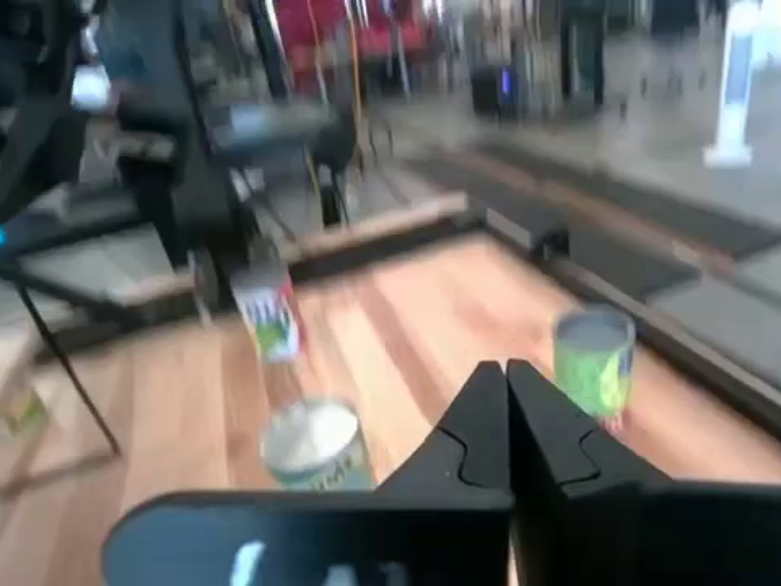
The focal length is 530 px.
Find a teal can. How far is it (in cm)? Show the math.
Location: (313, 440)
Edge pixels: (260, 447), (365, 442)
Span in the image = √((365 − 260)² + (447 − 442)²) = 105 px
Real span ≈ 6.7 cm
Distance from the camera = focal length × real span ÷ span in the image = 530 × 6.7 ÷ 105 = 33.8 cm
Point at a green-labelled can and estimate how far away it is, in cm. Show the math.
Location: (594, 332)
Edge pixels: (555, 362), (632, 362)
Span in the image = 632 − 555 = 77 px
Real span ≈ 5.8 cm
Distance from the camera = focal length × real span ÷ span in the image = 530 × 5.8 ÷ 77 = 39.9 cm
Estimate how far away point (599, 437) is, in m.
0.073
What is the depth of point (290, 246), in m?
0.863
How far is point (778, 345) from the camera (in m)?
1.889
